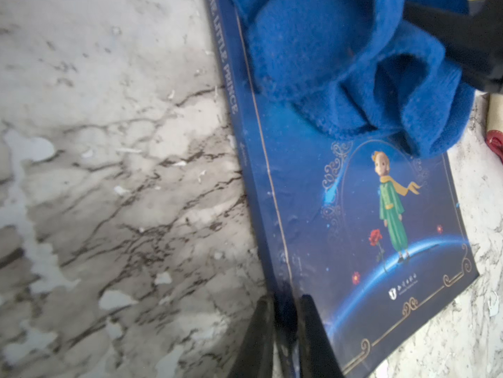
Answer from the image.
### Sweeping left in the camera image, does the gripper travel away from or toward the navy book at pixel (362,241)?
Away from.

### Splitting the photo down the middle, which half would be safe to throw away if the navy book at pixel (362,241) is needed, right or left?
Left.

